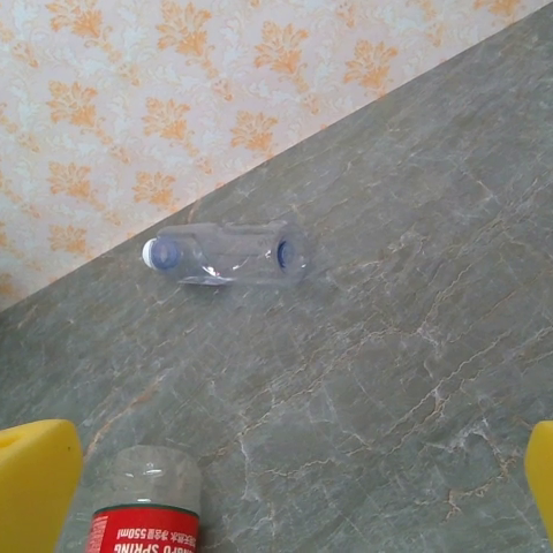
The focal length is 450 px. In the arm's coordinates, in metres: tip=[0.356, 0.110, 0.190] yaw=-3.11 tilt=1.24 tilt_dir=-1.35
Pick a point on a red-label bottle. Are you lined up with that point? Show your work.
Red-label bottle: pixel (148, 507)
Going straight down, the gripper lands: below the picture
Error right in the picture ≈ -0.170 m
Error up in the picture ≈ 0.036 m
Picture right, in the arm's axes = (cos(yaw), sin(yaw)) = (cos(-3.11), sin(-3.11)) = (-1.000, -0.032)
Picture up, in the arm's axes = (-sin(yaw), cos(yaw)) = (0.032, -1.000)
Move = error right × picture right + error up × picture up = -0.170 × (-1.000, -0.032) + 0.036 × (0.032, -1.000) = (0.171, -0.031) m
Target = tip + move = (0.356, 0.110) + (0.171, -0.031) = (0.527, 0.079) m
Distance to move = √(0.171² + (-0.031)²) = 0.174 m
Lined up (within 0.02 m)? 0.174 ≥ 0.02, so no
